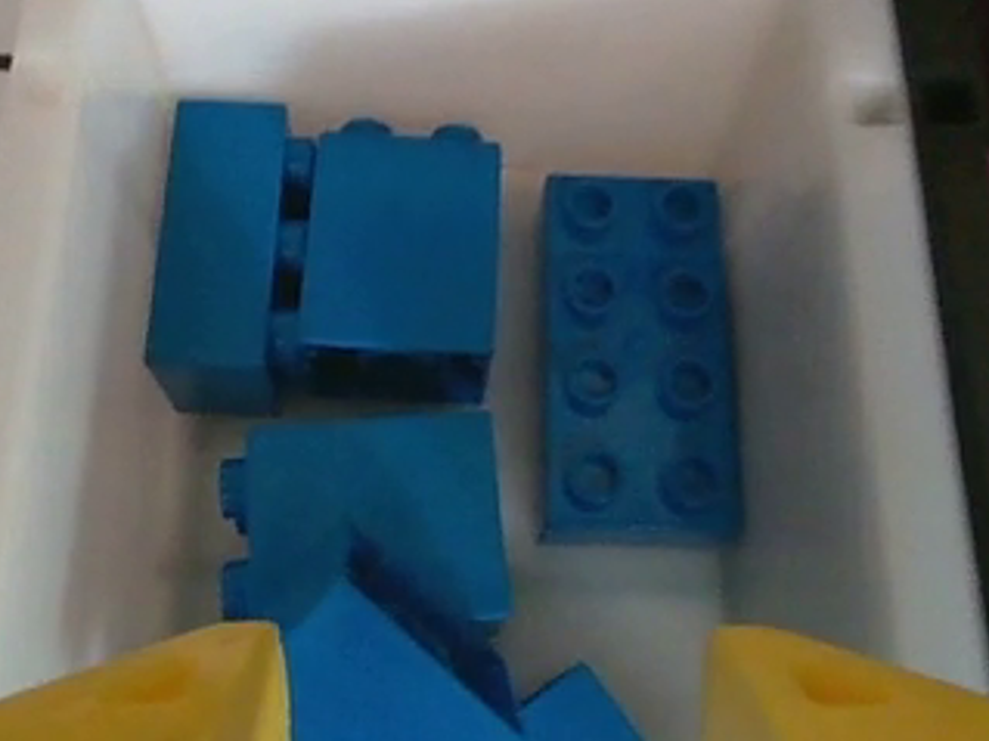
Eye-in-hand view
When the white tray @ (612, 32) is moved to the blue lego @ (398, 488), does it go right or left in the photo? left
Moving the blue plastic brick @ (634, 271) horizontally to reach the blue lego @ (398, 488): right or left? left
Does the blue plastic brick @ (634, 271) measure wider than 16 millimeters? Yes.
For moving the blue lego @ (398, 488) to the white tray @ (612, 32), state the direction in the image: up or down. up
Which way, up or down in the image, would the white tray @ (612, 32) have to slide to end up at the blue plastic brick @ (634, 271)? down
